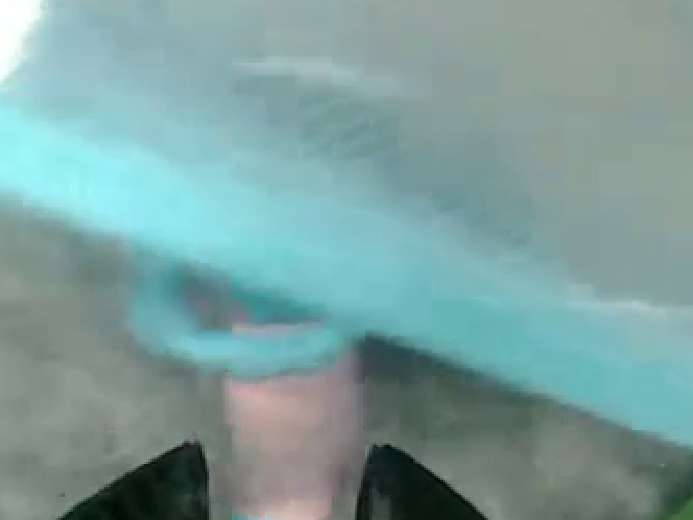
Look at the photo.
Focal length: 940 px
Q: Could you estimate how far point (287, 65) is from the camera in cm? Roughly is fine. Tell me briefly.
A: Close to 10 cm.
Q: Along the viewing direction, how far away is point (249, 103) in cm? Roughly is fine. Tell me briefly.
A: That's 11 cm.
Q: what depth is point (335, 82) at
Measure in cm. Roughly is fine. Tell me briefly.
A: Somewhere near 11 cm.
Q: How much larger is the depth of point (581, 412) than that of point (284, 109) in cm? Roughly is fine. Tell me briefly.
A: 2 cm.
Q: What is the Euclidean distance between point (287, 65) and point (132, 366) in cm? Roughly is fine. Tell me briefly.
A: My estimate is 5 cm.
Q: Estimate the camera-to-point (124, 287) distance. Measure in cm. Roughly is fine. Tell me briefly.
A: The camera is 12 cm from point (124, 287).
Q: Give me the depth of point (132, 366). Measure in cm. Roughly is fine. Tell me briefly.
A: Looks like 12 cm.
